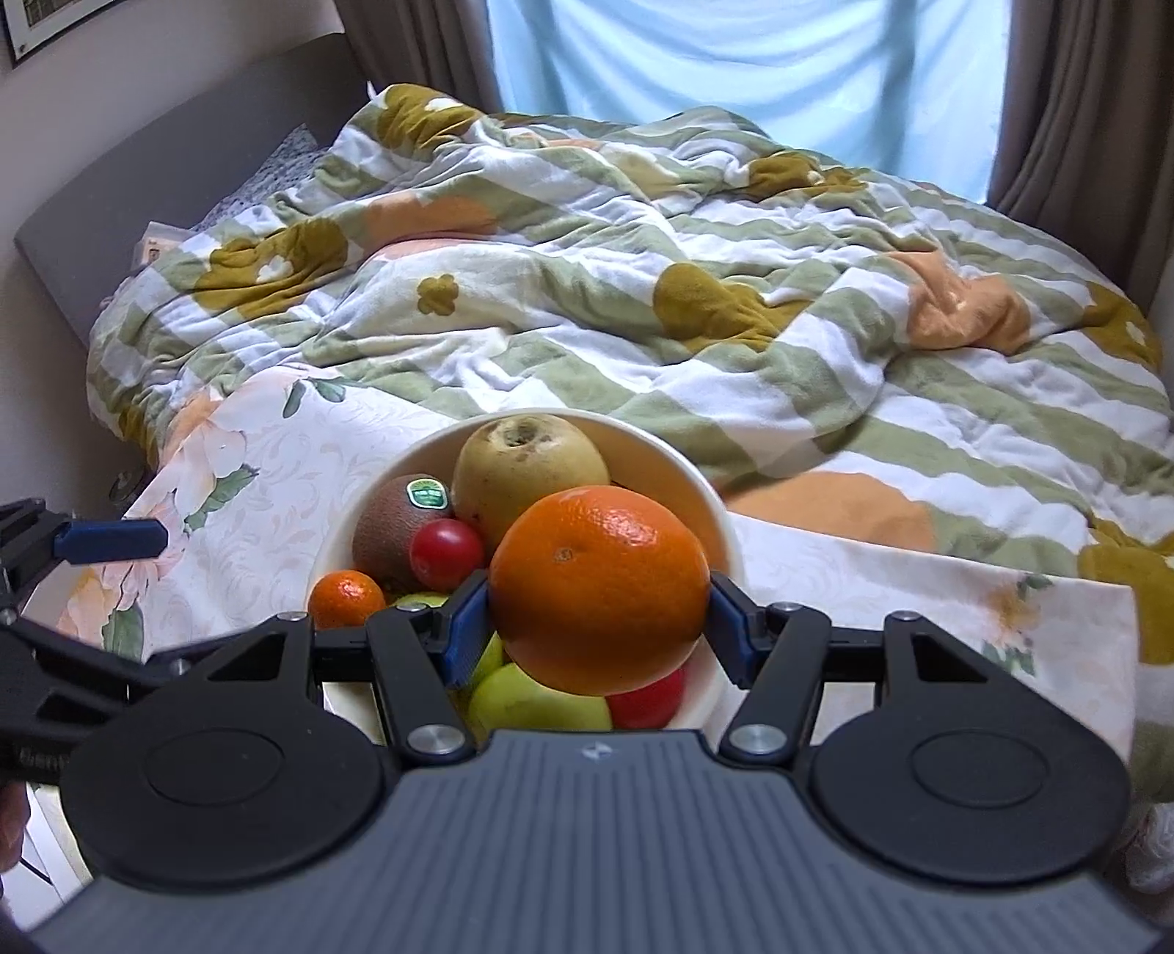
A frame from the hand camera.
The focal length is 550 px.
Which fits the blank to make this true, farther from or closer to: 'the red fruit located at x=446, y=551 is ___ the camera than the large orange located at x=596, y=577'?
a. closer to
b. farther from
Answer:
b
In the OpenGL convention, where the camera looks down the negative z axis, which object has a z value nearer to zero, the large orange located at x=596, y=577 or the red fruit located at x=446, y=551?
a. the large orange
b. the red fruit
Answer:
a
